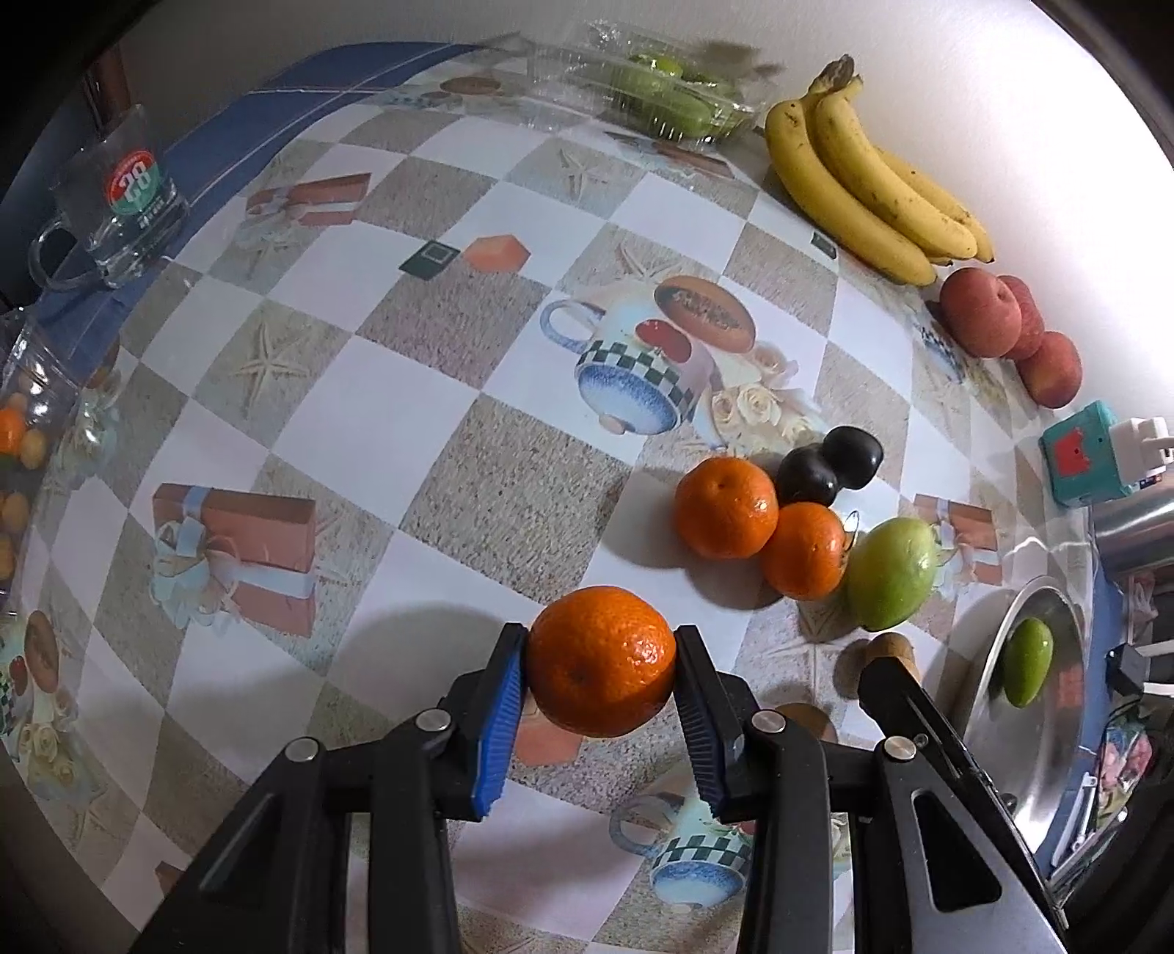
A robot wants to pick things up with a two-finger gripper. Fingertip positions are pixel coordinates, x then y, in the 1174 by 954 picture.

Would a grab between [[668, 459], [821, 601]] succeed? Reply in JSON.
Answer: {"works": true}

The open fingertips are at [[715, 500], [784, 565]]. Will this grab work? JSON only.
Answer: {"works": false, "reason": "too_narrow"}

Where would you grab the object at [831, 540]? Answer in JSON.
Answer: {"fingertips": [[750, 450], [753, 636]]}

